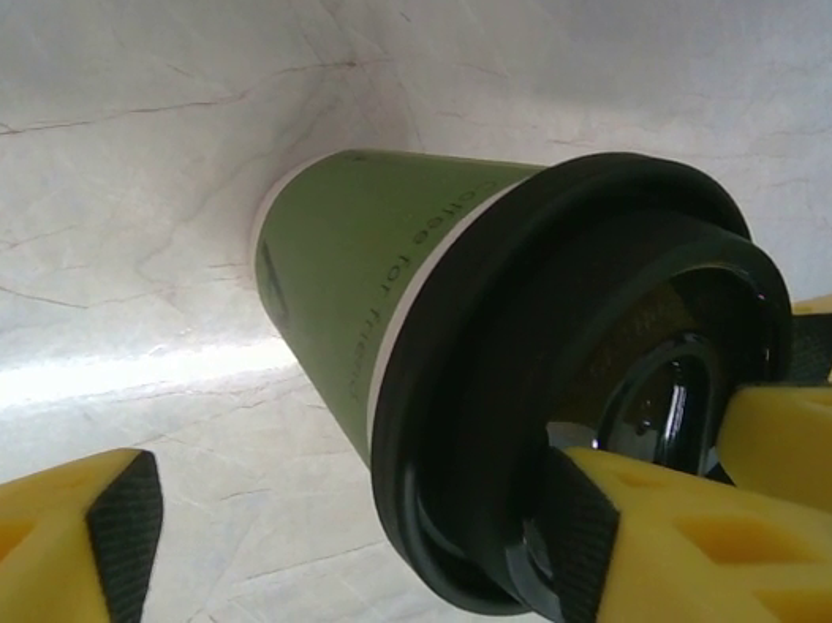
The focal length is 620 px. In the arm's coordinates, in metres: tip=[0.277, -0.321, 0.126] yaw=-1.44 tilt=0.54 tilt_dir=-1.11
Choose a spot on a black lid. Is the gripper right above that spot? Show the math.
Black lid: pixel (612, 286)
Going straight down, the gripper lands at: (168, 277)
Error right in the image: about 0.033 m
Error up in the image: about 0.030 m
Image right, in the arm's axes = (cos(yaw), sin(yaw)) = (cos(-1.44), sin(-1.44)) = (0.130, -0.991)
Image up, in the arm's axes = (-sin(yaw), cos(yaw)) = (0.991, 0.130)
Move = error right * image right + error up * image up = 0.033 * (0.130, -0.991) + 0.030 * (0.991, 0.130) = (0.034, -0.029) m
Goal = tip + move = (0.277, -0.321) + (0.034, -0.029) = (0.311, -0.350) m
Length of the move = sqrt(0.034^2 + (-0.029)^2) = 0.045 m
Lined up (within 0.02 m)? 0.045 >= 0.02, so no
